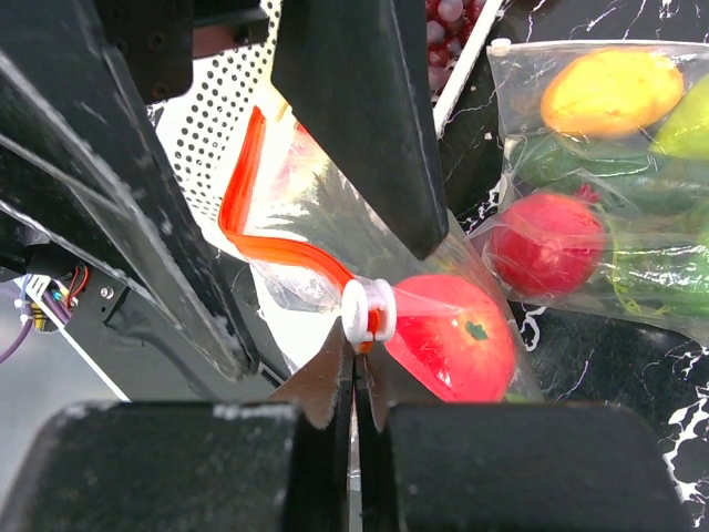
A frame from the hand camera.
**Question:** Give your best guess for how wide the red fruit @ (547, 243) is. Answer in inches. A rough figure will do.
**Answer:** 3 inches

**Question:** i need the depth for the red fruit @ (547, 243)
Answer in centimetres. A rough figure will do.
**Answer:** 28 centimetres

